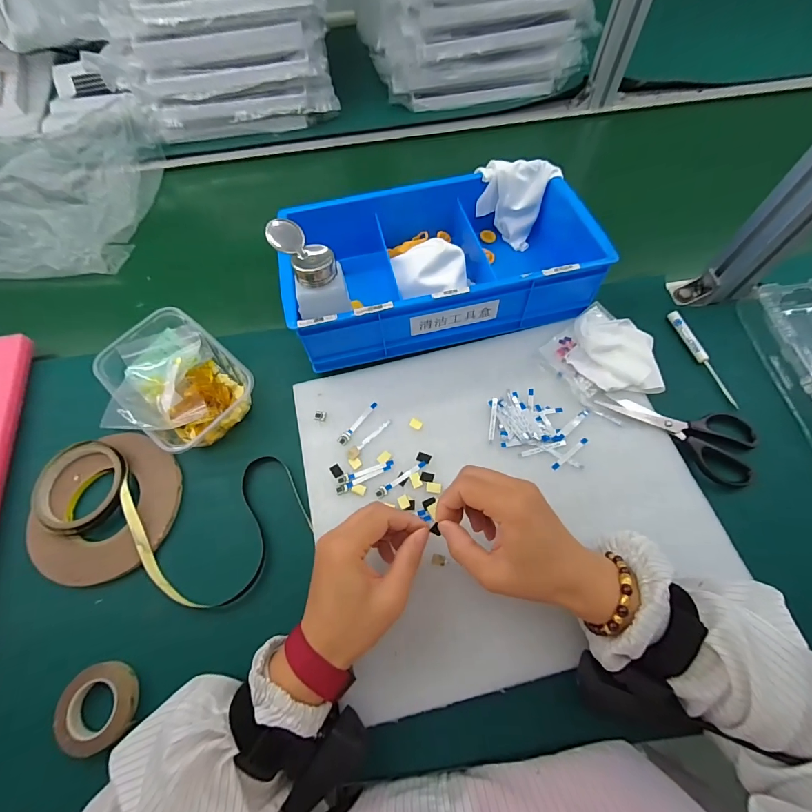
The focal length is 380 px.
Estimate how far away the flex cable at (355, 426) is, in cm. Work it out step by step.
Edge pixels: (377, 403), (339, 443)
Actual size parallel to the image plane: about 6.1 cm
Size in the image = sqrt((377 - 339)^2 + (443 - 403)^2) = 55 px
Distance from the camera = focal length * actual size / size in the image = 380 * 6.1 / 55 = 42.1 cm
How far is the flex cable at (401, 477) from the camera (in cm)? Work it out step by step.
Edge pixels: (378, 498), (429, 455)
Actual size parallel to the image plane: about 6.9 cm
Size in the image = sqrt((429 - 378)^2 + (498 - 455)^2) = 67 px
Distance from the camera = focal length * actual size / size in the image = 380 * 6.9 / 67 = 39.1 cm
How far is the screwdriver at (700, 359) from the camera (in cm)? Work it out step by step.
Edge pixels: (670, 312), (737, 410)
Actual size parallel to the image plane: about 13.8 cm
Size in the image = sqrt((737 - 670)^2 + (410 - 312)^2) = 119 px
Distance from the camera = focal length * actual size / size in the image = 380 * 13.8 / 119 = 44.1 cm
